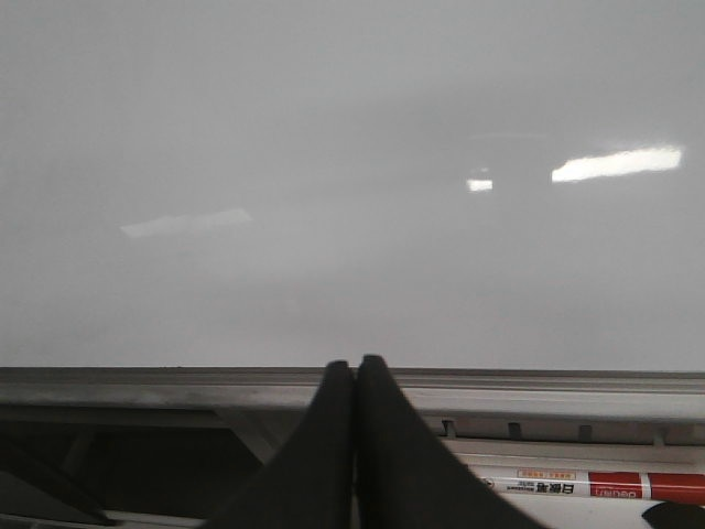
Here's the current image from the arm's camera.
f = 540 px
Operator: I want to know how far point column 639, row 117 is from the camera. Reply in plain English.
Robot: Depth: 19.3 cm.
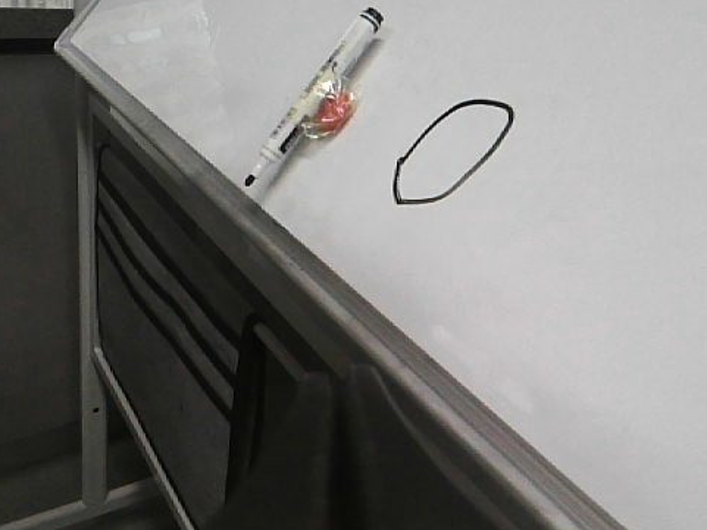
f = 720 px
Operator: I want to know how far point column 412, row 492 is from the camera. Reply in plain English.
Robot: Depth: 7.9 cm.
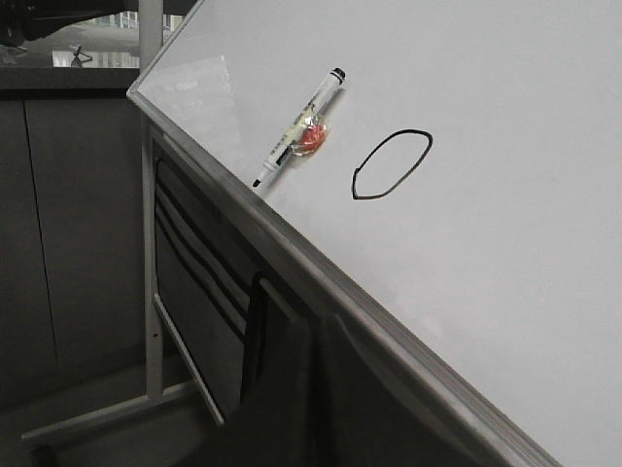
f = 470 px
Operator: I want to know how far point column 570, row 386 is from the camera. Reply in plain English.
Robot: Depth: 24.5 cm.
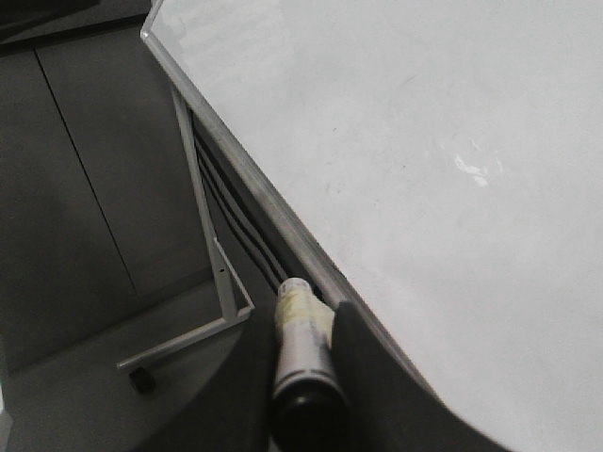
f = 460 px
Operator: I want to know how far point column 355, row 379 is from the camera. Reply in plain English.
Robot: Depth: 8.0 cm.
